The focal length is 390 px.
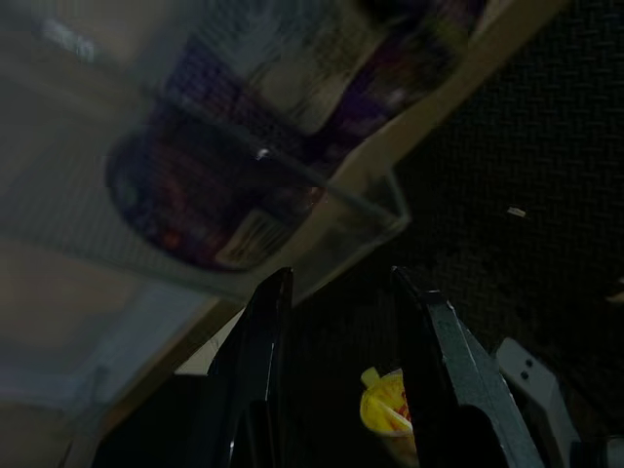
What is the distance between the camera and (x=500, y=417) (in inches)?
2.52

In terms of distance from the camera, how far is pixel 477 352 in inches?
3.02

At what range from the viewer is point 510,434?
0.062 metres

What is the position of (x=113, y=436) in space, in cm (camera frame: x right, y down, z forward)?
(-3.4, 3.4, 6.6)

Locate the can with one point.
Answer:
(245,186)

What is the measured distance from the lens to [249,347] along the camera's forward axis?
0.077 metres

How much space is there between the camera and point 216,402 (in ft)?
0.224

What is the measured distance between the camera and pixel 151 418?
69mm

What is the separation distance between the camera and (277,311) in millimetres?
88

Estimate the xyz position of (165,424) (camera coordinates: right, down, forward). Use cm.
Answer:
(-2.6, 3.3, 6.7)

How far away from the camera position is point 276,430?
7.0cm
